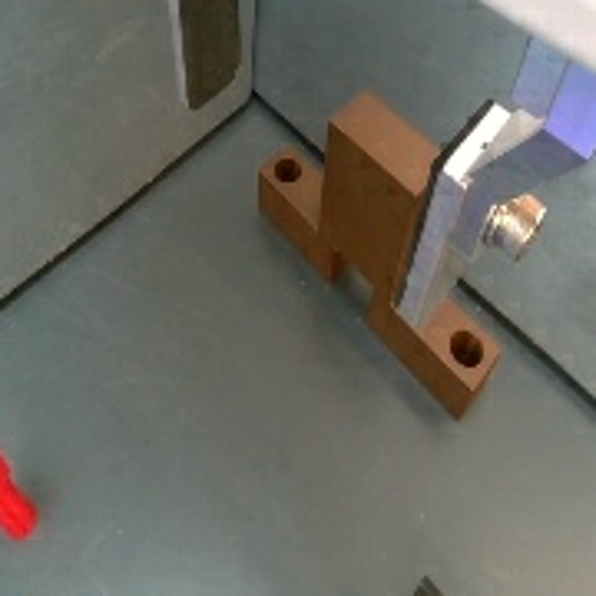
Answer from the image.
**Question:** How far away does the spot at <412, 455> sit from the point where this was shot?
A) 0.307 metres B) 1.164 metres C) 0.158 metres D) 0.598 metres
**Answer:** A) 0.307 metres

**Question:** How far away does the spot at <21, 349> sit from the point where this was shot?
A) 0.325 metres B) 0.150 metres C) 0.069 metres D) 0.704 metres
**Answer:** A) 0.325 metres

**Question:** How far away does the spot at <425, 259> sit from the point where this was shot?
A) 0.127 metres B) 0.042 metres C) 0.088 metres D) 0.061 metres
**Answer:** A) 0.127 metres

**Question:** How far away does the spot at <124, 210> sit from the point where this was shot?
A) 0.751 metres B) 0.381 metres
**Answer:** B) 0.381 metres

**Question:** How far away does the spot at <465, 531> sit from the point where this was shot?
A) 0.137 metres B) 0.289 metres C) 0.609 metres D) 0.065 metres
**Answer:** B) 0.289 metres

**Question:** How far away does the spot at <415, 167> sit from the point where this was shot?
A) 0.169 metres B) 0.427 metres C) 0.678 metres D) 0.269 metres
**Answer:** D) 0.269 metres

